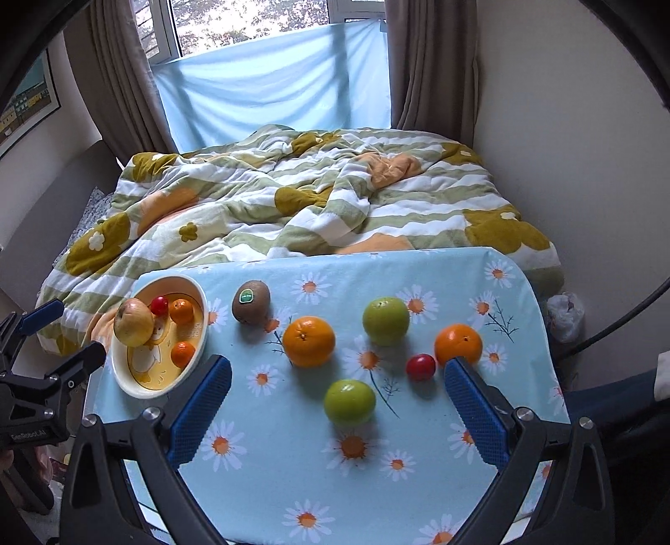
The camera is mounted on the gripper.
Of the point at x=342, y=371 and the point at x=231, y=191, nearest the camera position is the point at x=342, y=371.
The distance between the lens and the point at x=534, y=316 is twenty-seven centimetres.
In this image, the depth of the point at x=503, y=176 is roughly eighty-eight centimetres.
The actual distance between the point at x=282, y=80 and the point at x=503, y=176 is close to one hundred twenty-two centimetres.
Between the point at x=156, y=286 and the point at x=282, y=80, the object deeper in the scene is the point at x=282, y=80.
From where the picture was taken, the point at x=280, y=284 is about thirty-seven centimetres away.
